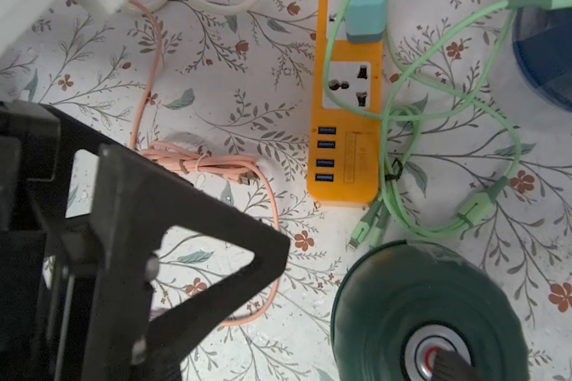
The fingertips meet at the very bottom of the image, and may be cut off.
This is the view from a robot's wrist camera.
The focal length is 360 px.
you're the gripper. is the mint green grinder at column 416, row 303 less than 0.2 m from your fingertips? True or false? True
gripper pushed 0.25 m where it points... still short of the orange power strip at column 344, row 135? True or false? False
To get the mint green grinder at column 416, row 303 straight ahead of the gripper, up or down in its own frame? Down
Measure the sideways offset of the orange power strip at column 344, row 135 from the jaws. 0.025 m to the right
